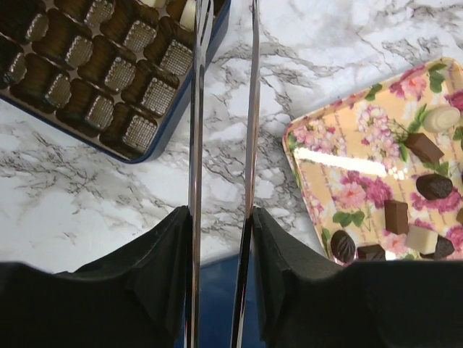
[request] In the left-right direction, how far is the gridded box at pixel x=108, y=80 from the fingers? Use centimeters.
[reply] Probably 12.2 cm to the left.
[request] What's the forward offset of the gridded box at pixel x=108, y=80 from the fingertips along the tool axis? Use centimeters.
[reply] The gridded box at pixel x=108, y=80 is 18.3 cm ahead.
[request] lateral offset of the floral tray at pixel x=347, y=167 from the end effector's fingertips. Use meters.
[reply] Probably 0.135 m to the right.
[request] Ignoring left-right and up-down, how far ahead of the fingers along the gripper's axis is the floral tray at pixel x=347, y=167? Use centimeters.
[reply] Looks like 13.2 cm.
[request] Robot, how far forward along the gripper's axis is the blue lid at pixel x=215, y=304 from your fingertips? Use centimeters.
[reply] It's 1.6 cm.
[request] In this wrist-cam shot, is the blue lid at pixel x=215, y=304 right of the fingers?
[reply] no
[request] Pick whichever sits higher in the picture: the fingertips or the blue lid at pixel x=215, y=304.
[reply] The fingertips are higher in the picture.
